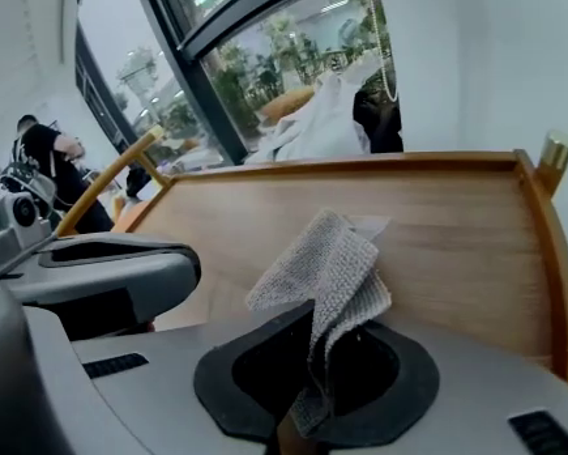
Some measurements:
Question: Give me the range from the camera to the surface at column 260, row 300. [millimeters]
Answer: 150 millimeters or so.

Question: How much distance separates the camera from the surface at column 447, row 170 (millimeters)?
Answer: I'd say 129 millimeters.

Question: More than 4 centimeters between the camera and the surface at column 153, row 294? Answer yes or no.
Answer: Yes.

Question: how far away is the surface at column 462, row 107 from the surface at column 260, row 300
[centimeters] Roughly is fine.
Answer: Best guess: 36 centimeters.

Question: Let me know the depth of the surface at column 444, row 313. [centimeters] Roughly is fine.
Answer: I'd estimate 8 centimeters.

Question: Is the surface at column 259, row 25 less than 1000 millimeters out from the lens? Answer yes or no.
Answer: Yes.

